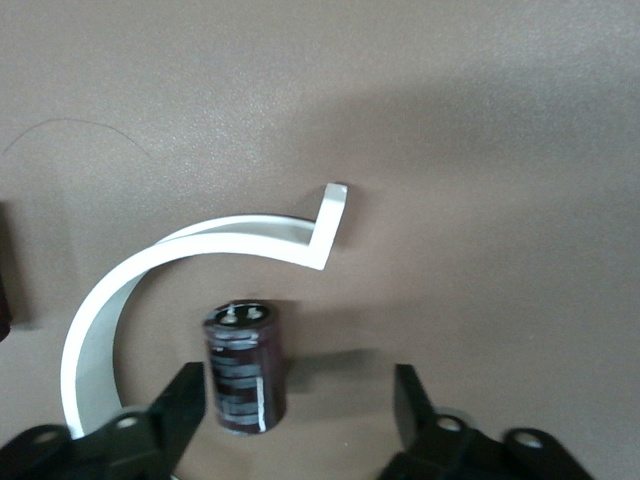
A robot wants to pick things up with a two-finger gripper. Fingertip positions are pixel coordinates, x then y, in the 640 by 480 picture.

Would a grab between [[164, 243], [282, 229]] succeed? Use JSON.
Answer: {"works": false, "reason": "misses"}

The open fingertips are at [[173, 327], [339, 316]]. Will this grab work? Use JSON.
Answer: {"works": true}

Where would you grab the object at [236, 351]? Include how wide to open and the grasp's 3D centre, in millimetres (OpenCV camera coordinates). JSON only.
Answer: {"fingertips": [[204, 350], [315, 345]], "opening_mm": 48, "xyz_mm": [-27, 43, 162]}

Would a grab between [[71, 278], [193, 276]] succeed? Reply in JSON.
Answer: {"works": false, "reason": "slips"}

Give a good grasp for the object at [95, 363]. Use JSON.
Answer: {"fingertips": [[132, 222], [187, 284]]}

